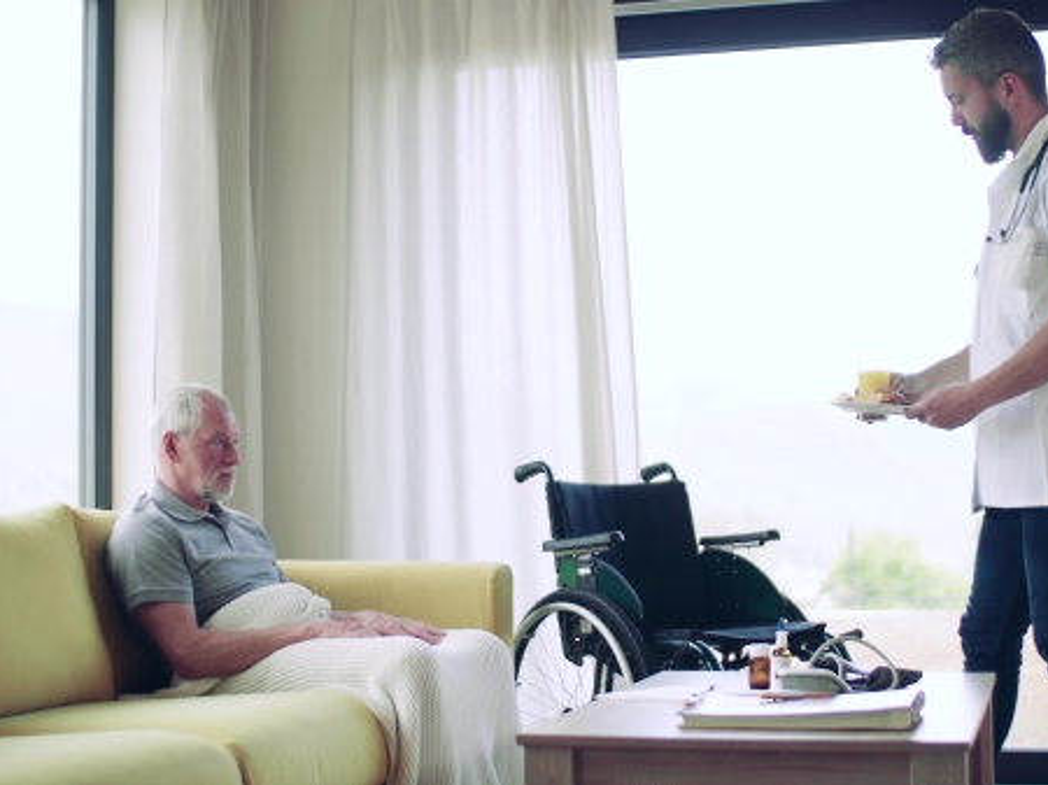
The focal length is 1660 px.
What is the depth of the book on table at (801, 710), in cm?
210.7
